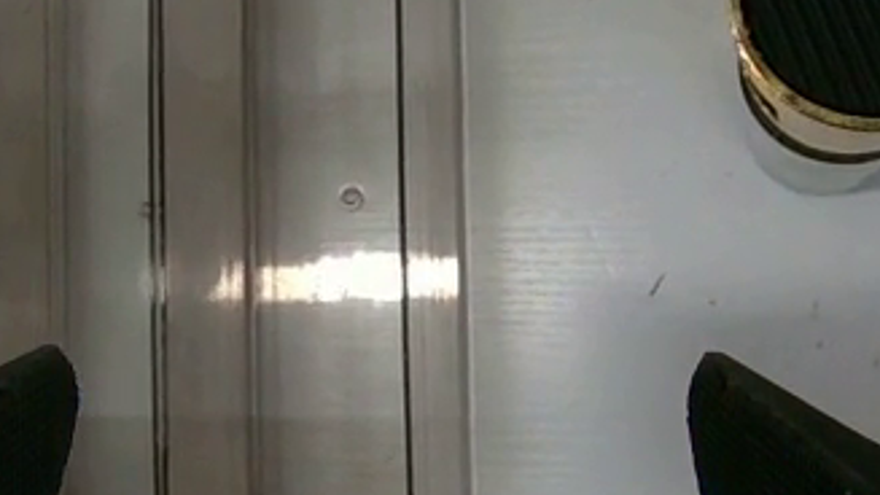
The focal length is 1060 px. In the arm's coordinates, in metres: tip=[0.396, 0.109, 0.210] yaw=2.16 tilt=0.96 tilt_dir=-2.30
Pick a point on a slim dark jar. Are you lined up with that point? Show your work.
Slim dark jar: at (873, 4)
Going straight down, the gripper lands at: (607, 326)
Error right in the image ≈ 0.067 m
Error up in the image ≈ 0.054 m
Image right, in the arm's axes = (cos(yaw), sin(yaw)) = (cos(2.16), sin(2.16)) = (-0.556, 0.831)
Image up, in the arm's axes = (-sin(yaw), cos(yaw)) = (-0.831, -0.556)
Move = error right · image right + error up · image up = 0.067 · (-0.556, 0.831) + 0.054 · (-0.831, -0.556) = (-0.082, 0.026) m
Target = tip + move = (0.396, 0.109) + (-0.082, 0.026) = (0.314, 0.135) m
Distance to move = √((-0.082)² + 0.026²) = 0.086 m
Lined up (within 0.02 m)? 0.086 ≥ 0.02, so no
